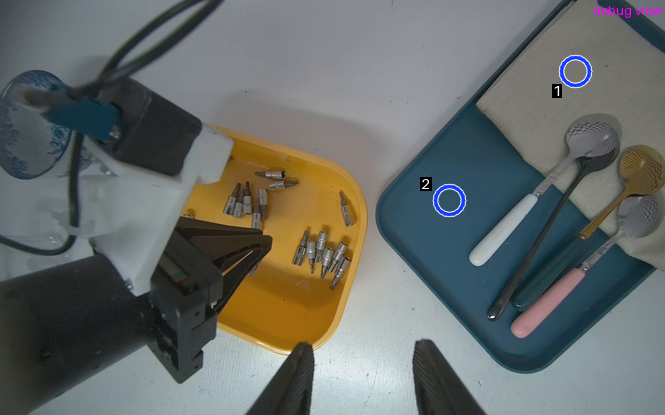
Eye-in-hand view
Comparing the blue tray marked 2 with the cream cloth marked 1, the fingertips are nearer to the blue tray.
